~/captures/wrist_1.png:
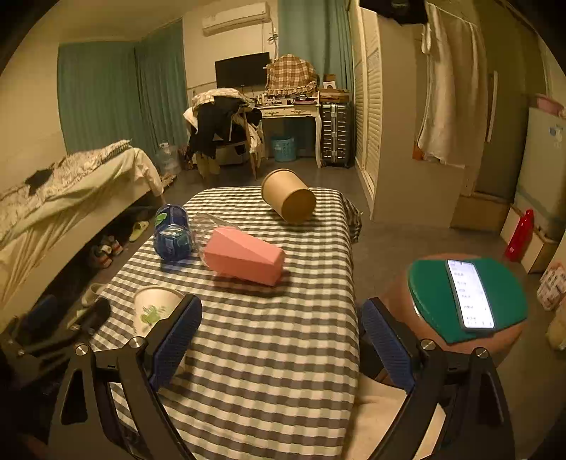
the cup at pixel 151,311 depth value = 7 inches
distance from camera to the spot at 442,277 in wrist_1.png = 13 inches
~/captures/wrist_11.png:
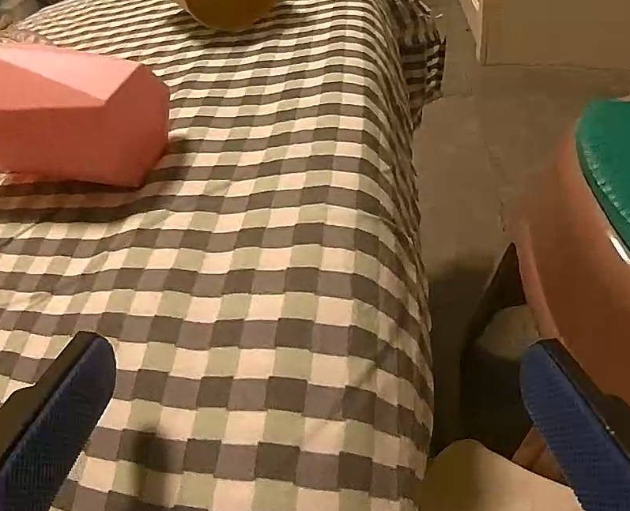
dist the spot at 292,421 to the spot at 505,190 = 35 inches
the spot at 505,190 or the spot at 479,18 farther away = the spot at 479,18
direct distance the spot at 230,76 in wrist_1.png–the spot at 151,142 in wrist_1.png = 74 inches
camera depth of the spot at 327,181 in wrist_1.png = 78 inches
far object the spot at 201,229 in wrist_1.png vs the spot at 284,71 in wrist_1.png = the spot at 284,71 in wrist_1.png
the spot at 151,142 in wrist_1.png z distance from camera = 119 inches
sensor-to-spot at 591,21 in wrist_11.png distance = 41 inches
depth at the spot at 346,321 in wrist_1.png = 9 inches
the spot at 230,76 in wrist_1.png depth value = 86 inches
